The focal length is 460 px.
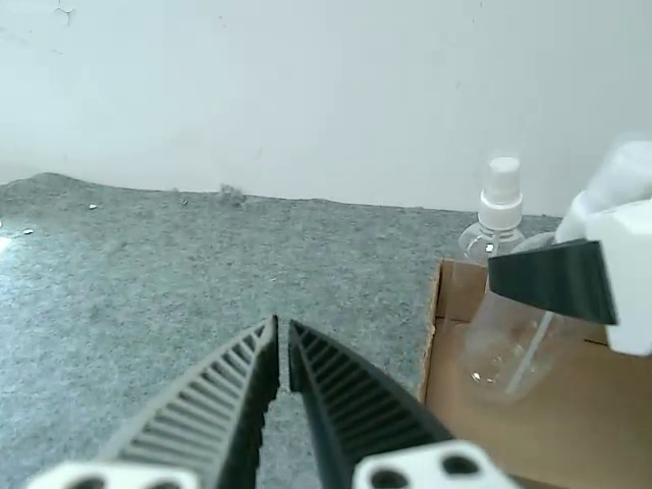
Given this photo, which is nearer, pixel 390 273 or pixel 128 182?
pixel 390 273

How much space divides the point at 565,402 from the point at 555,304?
0.824 ft

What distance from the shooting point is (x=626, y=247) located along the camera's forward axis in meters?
0.109

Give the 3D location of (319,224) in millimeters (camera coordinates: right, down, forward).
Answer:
(-6, -28, 562)

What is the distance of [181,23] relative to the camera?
1.647ft

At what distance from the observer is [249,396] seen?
0.097 metres

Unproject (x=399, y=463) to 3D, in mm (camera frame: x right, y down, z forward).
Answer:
(12, 35, 75)

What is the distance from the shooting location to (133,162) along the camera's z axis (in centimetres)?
64.7

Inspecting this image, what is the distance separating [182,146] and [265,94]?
0.148 metres

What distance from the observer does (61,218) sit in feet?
1.981

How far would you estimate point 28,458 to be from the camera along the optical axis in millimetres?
358

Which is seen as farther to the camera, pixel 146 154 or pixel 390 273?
pixel 146 154

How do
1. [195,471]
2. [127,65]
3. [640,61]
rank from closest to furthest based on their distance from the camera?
[195,471], [640,61], [127,65]

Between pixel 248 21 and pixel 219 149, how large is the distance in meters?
0.167

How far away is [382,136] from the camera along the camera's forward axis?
530 mm

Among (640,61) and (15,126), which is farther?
(15,126)

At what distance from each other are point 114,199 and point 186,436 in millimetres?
614

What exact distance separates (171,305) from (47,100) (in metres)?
0.356

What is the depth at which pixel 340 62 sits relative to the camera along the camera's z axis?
0.488m

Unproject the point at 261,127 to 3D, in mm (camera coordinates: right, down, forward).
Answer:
(-77, -146, 561)

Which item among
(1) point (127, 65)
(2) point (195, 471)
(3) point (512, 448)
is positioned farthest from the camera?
(1) point (127, 65)

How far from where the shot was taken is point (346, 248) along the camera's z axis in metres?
0.525

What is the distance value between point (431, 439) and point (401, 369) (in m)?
0.318
